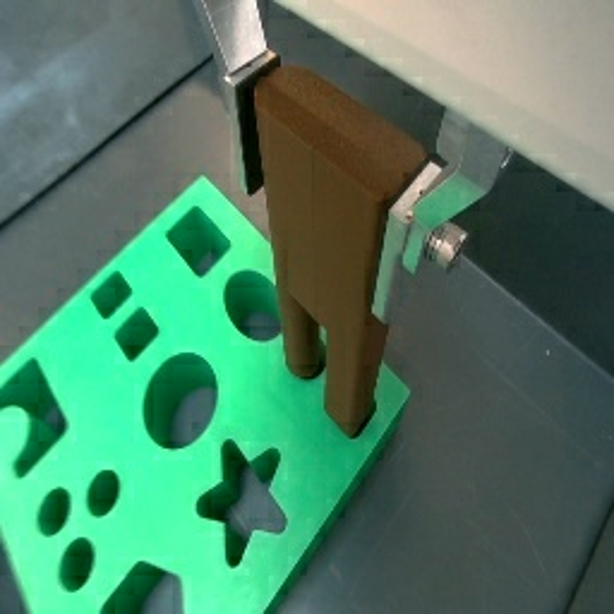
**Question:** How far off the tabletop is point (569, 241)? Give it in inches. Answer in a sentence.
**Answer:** Its height is 2.4 in.

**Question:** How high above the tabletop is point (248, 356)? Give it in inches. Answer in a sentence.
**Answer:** It's 1.9 in up.

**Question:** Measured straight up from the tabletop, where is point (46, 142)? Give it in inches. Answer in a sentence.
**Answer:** Its height is 0.9 in.

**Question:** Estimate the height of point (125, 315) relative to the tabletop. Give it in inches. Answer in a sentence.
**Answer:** It's 1.9 in up.

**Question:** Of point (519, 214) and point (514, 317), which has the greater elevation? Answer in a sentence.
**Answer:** It's point (519, 214).

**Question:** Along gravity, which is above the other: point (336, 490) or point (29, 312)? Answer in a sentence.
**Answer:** Point (336, 490) is higher.

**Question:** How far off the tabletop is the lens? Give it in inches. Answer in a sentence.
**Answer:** It's 11.5 in up.

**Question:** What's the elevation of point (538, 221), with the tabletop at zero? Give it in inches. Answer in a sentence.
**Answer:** Its height is 2.4 in.

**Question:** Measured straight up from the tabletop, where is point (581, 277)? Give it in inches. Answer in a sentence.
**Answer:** It's 1.8 in up.

